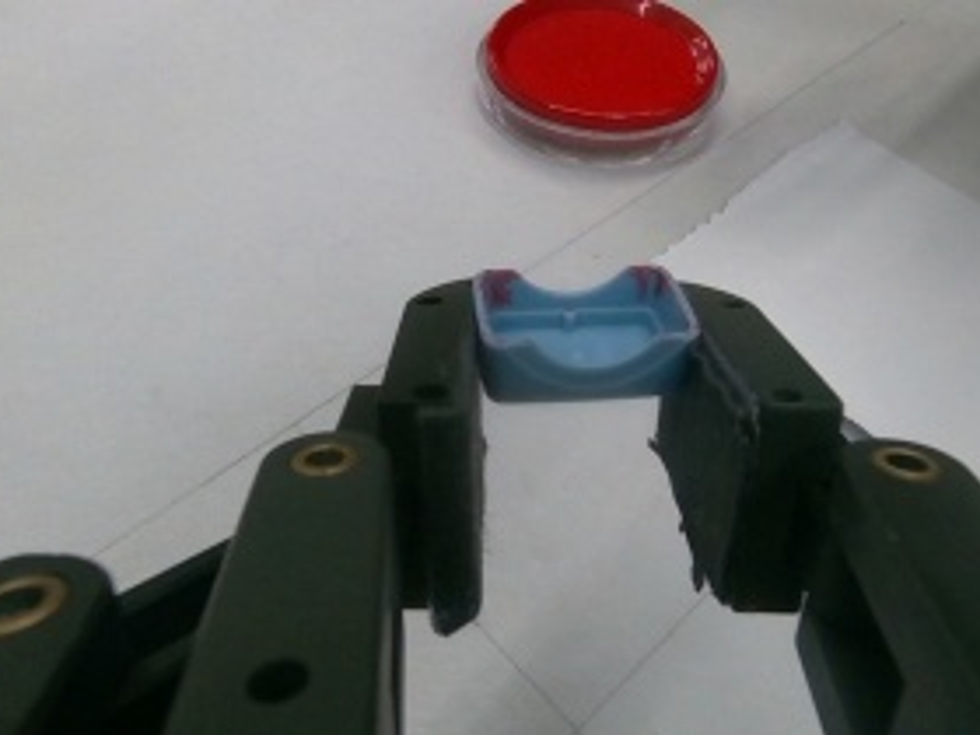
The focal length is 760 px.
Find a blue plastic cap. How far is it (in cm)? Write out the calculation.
Pixel: (575, 344)
Edge pixels: (585, 293), (588, 398)
Size in pixels = sqrt((588 - 585)^2 + (398 - 293)^2) = 105 px
Physical size: about 1.2 cm
Distance = focal length * physical size / size in pixels = 760 * 1.2 / 105 = 8.7 cm
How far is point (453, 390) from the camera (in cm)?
8.1
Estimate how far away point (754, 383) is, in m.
0.082
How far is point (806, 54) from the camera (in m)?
0.276
